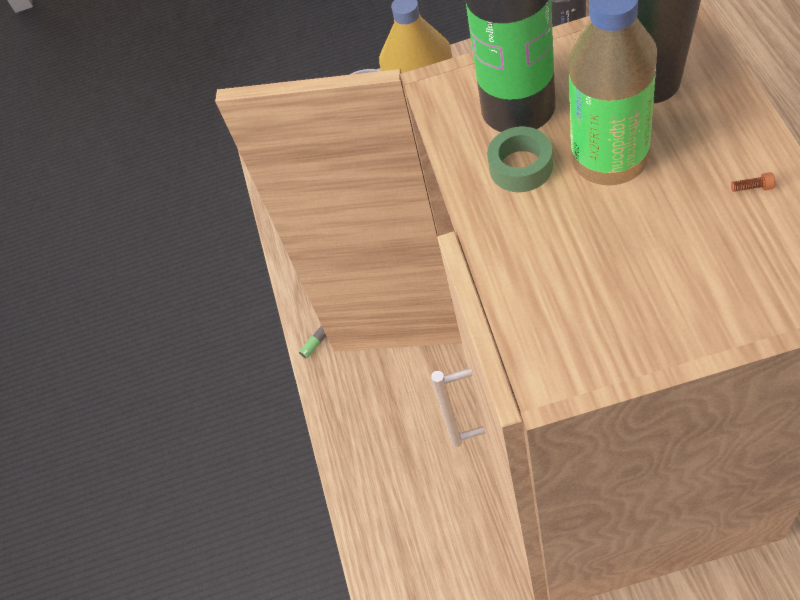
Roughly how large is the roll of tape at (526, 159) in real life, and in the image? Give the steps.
Real size ≈ 4.8 cm
Edges: (488, 159), (552, 159)
Size in pixels = 552 − 488 = 64 px
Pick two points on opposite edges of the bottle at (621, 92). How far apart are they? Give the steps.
Real size ≈ 5.5 cm
Edges: (570, 92), (653, 92)
Size in pixels = 653 − 570 = 83 px
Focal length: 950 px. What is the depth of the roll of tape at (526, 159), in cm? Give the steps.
Depth = focal length × real size ÷ size in pixels = 950 × 4.8 ÷ 64 = 71.2 cm
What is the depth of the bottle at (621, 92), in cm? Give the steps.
Depth = focal length × real size ÷ size in pixels = 950 × 5.5 ÷ 83 = 63.0 cm
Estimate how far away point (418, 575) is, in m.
1.051
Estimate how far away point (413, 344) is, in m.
1.198
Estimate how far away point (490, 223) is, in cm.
71.3
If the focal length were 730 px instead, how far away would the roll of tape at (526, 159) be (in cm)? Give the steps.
Depth = focal length × real size ÷ size in pixels = 730 × 4.8 ÷ 64 = 54.8 cm
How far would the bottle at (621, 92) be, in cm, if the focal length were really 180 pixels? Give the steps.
Depth = focal length × real size ÷ size in pixels = 180 × 5.5 ÷ 83 = 11.9 cm
